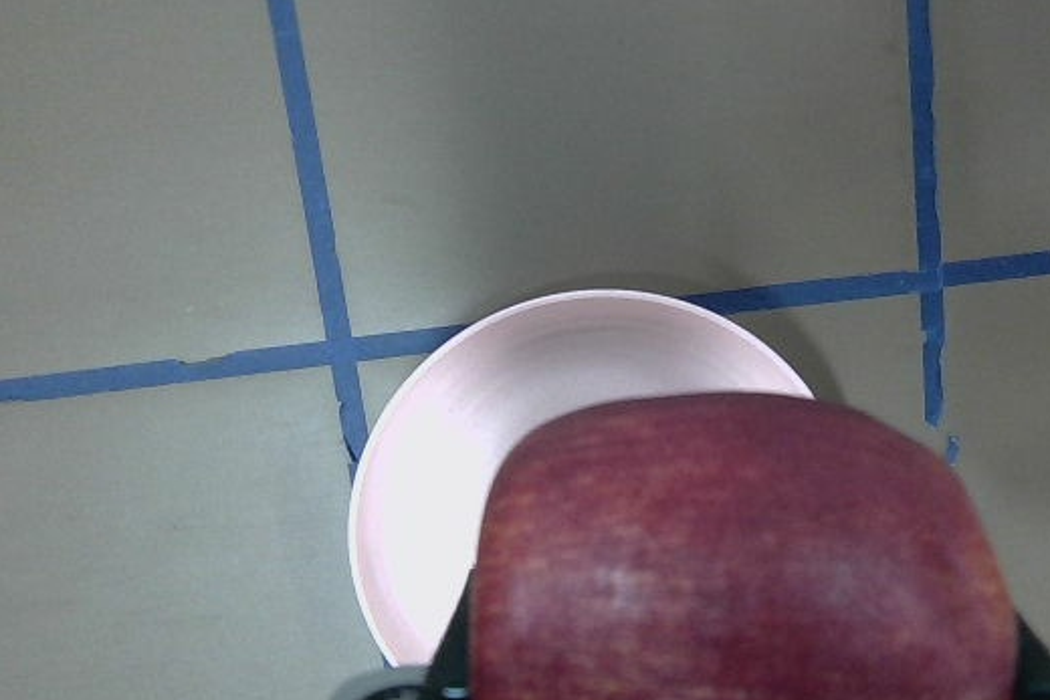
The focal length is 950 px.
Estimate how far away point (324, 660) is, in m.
0.40
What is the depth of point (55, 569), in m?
0.39
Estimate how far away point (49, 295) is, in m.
0.36
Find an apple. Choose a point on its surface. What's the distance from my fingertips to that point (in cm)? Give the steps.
Where the fingertips would meet: pixel (726, 608), depth ≈ 15.9 cm
Apple: pixel (744, 614), depth ≈ 10.7 cm
Ahead = object depth - fingertip depth = 10.7 - 15.9 = -5.2 cm
Right of the fingertips ≈ -0.2 cm
Down from the fingertips ≈ -1.2 cm
Straight-line distance = √(ahead² + right² + down²) = √((-5.2)² + (-0.2)² + (-1.2)²) = 5.3 cm
